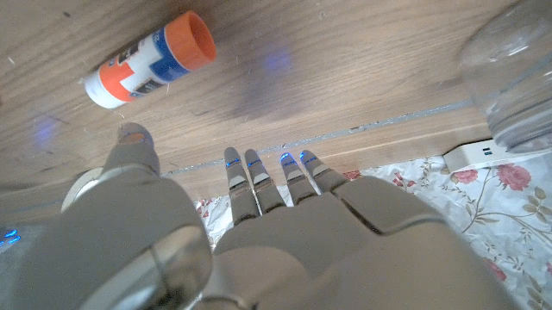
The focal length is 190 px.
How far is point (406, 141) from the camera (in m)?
0.365
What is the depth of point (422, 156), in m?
0.464
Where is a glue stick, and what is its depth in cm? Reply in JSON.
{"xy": [175, 51], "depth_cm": 11.3}
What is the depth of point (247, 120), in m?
0.236
